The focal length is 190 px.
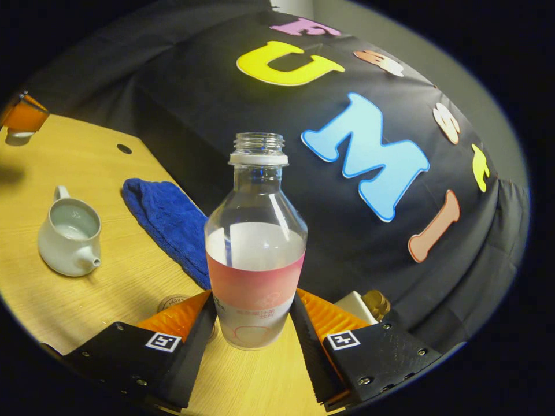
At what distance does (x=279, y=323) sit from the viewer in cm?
11.2

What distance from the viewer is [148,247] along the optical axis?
25.9cm

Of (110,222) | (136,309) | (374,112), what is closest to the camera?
(136,309)

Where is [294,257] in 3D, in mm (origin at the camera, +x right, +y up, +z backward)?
(9, -29, -92)

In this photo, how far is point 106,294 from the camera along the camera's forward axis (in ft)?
0.404

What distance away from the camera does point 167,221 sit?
0.323m

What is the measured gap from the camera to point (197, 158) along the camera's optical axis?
53.2 centimetres

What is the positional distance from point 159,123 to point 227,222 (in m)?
0.716

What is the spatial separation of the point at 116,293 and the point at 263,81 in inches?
28.49

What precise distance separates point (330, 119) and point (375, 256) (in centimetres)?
47.2

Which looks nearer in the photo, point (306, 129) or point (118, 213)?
point (118, 213)

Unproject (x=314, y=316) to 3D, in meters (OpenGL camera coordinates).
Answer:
(0.025, -0.075, -0.095)

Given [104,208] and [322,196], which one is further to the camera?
[322,196]

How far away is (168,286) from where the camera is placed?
22.1 centimetres

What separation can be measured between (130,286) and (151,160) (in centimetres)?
55.8

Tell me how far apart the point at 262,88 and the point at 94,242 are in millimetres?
634

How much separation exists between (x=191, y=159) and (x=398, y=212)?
0.671 meters

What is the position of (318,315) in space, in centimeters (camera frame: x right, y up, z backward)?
(2.8, -7.5, -9.6)

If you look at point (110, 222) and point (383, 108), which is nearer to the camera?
point (110, 222)

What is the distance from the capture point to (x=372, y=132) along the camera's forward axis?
470 millimetres

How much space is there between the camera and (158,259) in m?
0.253

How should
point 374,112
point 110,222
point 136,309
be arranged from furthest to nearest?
point 374,112 → point 110,222 → point 136,309

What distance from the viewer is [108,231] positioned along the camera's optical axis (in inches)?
8.11
